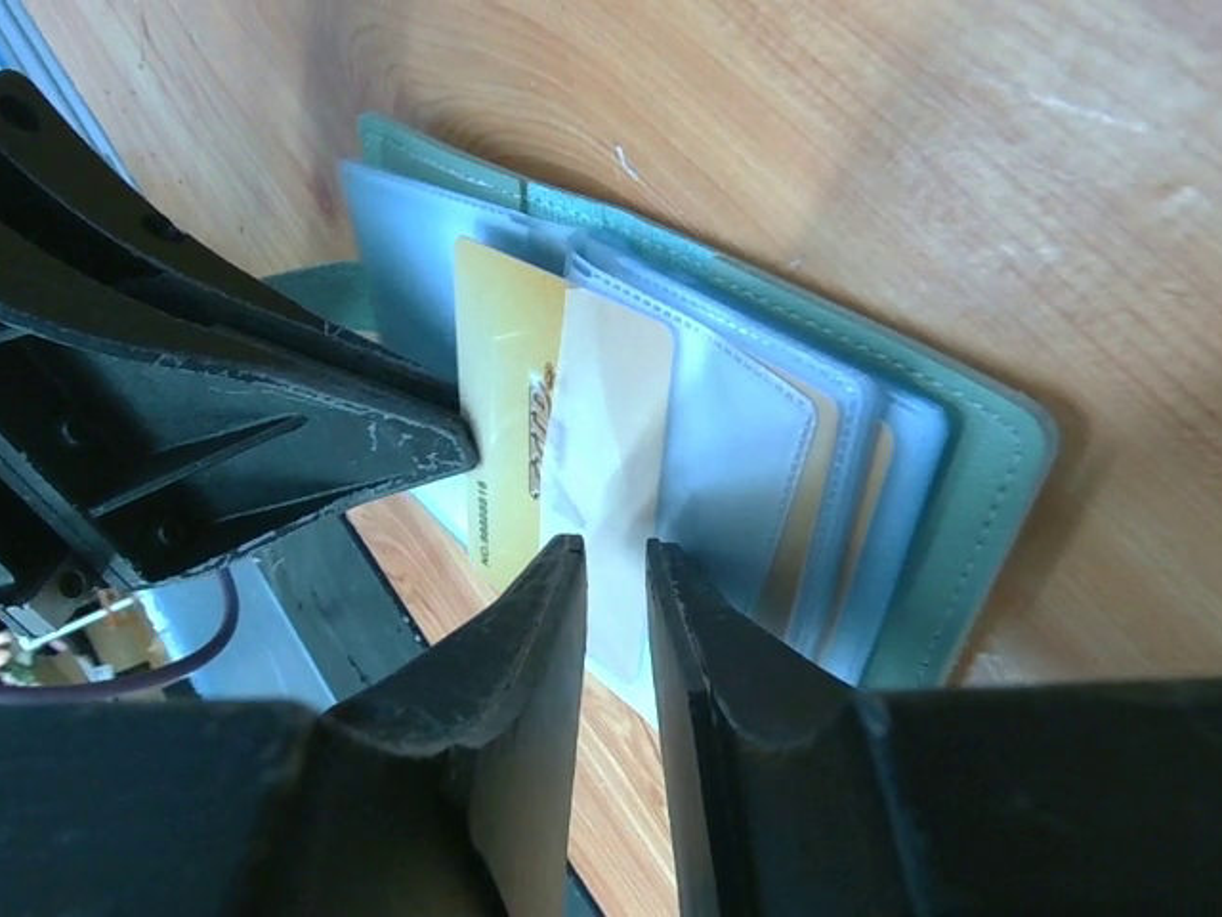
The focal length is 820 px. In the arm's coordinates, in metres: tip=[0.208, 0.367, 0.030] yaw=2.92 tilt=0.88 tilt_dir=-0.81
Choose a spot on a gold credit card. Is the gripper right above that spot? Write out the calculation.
Gold credit card: pixel (505, 291)
Spot straight below the gripper: (622, 540)
Offset right in the picture ~ -0.028 m
Offset up in the picture ~ 0.043 m
Picture right, in the arm's axes = (cos(yaw), sin(yaw)) = (cos(2.92), sin(2.92)) = (-0.976, 0.220)
Picture up, in the arm's axes = (-sin(yaw), cos(yaw)) = (-0.220, -0.976)
Move = offset right * picture right + offset up * picture up = -0.028 * (-0.976, 0.220) + 0.043 * (-0.220, -0.976) = (0.018, -0.048) m
Target = tip + move = (0.208, 0.367) + (0.018, -0.048) = (0.226, 0.319) m
Distance to move = sqrt(0.018**2 + (-0.048)**2) = 0.051 m
Lined up (within 0.02 m)? 0.051 >= 0.02, so no
